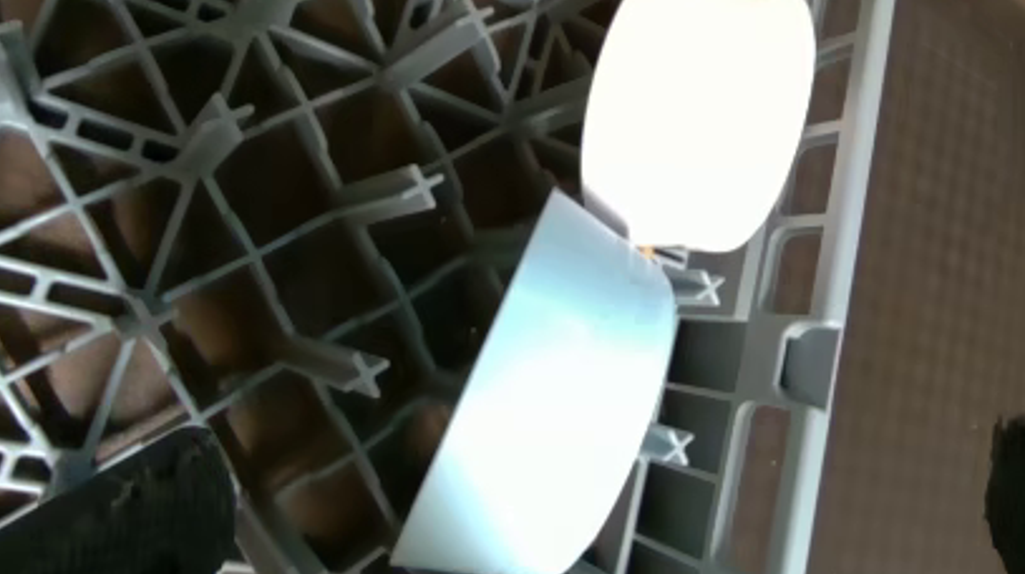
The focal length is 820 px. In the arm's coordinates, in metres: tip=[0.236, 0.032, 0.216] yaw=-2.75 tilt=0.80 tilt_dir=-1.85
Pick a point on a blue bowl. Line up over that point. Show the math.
Blue bowl: pixel (545, 388)
Going straight down, the gripper lands at: (247, 346)
Gap right in the picture ≈ 0.048 m
Gap up in the picture ≈ -0.004 m
Picture right, in the arm's axes = (cos(yaw), sin(yaw)) = (cos(-2.75), sin(-2.75)) = (-0.924, -0.382)
Picture up, in the arm's axes = (-sin(yaw), cos(yaw)) = (0.382, -0.924)
Move = gap right × picture right + gap up × picture up = 0.048 × (-0.924, -0.382) + (-0.004) × (0.382, -0.924) = (-0.046, -0.015) m
Goal = tip + move = (0.236, 0.032) + (-0.046, -0.015) = (0.190, 0.017) m
Distance to move = √((-0.046)² + (-0.015)²) = 0.048 m
Lined up already (within 0.02 m)? 0.048 ≥ 0.02, so no
